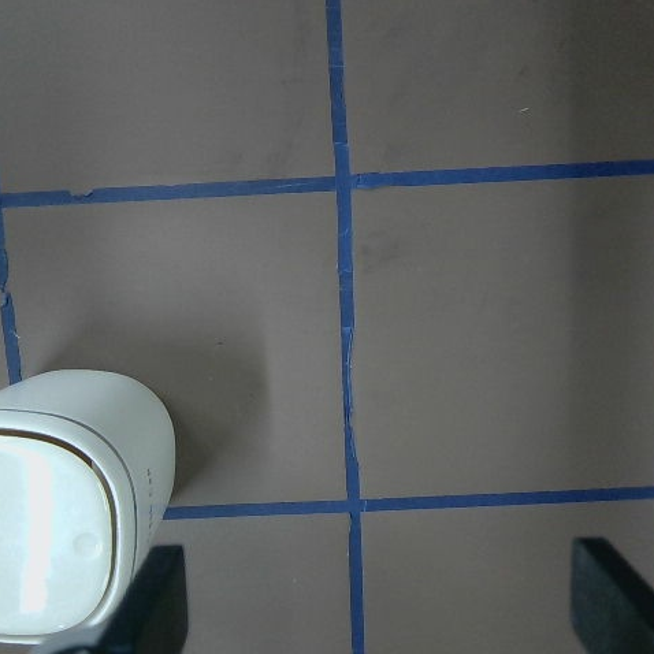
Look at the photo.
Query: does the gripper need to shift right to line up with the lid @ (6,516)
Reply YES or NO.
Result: NO
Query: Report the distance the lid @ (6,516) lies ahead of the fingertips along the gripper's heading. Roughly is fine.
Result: It's 17 cm.
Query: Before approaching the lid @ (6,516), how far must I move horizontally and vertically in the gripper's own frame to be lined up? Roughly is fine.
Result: The gripper should go 18 cm left and 6 cm down.
